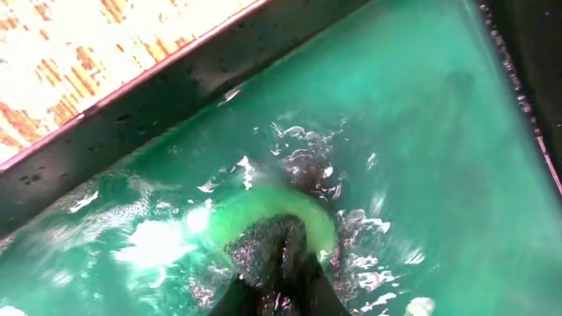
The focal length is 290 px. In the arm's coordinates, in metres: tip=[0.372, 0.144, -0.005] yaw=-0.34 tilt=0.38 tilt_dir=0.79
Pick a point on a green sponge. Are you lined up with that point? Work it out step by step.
Green sponge: pixel (262, 209)
Going straight down, the gripper lands at: (276, 254)
Gap right in the picture ≈ -0.005 m
Gap up in the picture ≈ 0.018 m
Picture right, in the arm's axes = (cos(yaw), sin(yaw)) = (cos(-0.34), sin(-0.34)) = (0.943, -0.333)
Picture up, in the arm's axes = (-sin(yaw), cos(yaw)) = (0.333, 0.943)
Move = gap right × picture right + gap up × picture up = -0.005 × (0.943, -0.333) + 0.018 × (0.333, 0.943) = (0.001, 0.019) m
Target = tip + move = (0.372, 0.144) + (0.001, 0.019) = (0.373, 0.163) m
Distance to move = √(0.001² + 0.019²) = 0.019 m
Lined up (within 0.02 m)? 0.019 < 0.02, so yes
